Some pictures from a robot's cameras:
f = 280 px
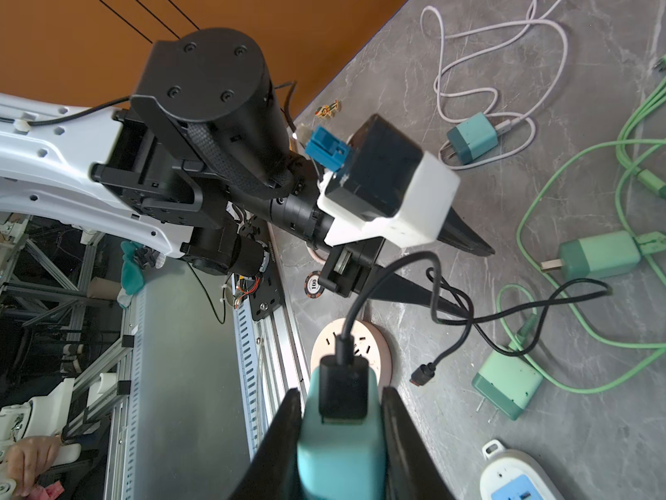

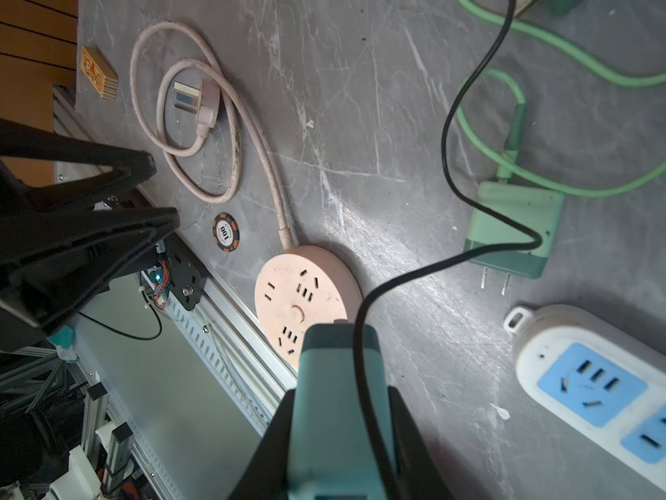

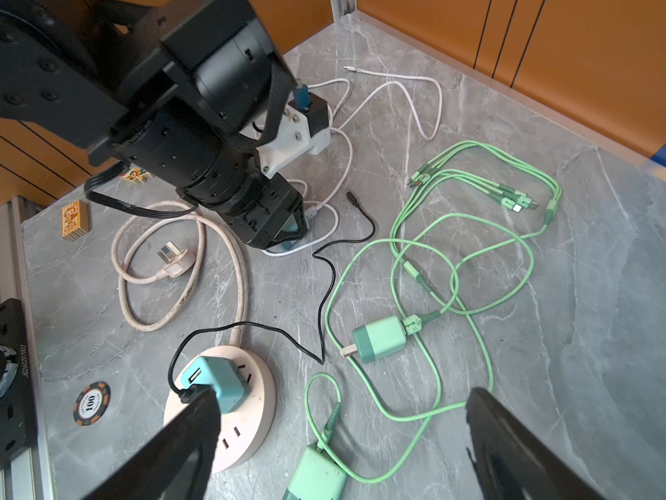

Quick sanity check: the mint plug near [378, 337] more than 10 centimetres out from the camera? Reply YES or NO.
YES
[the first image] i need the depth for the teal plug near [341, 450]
6.7 centimetres
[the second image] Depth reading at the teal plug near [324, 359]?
8.6 centimetres
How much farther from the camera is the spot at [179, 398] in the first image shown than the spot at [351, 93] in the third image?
8.7 centimetres
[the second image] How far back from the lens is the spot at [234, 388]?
37.0 centimetres
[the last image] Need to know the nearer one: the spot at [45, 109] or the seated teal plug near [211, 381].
the spot at [45, 109]
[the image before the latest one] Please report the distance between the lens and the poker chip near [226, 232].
31.0 centimetres
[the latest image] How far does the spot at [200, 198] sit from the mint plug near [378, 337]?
19.1 centimetres
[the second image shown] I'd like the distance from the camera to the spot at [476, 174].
17.3 centimetres
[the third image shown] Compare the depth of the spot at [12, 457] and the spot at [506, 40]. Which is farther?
the spot at [506, 40]
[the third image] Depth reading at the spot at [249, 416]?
26.2 centimetres
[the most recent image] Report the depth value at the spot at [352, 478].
25.0 centimetres
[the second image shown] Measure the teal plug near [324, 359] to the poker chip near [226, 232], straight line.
25.6 centimetres
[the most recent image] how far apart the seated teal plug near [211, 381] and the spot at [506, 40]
55.5 centimetres
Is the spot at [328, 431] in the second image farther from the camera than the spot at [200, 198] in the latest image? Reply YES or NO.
NO
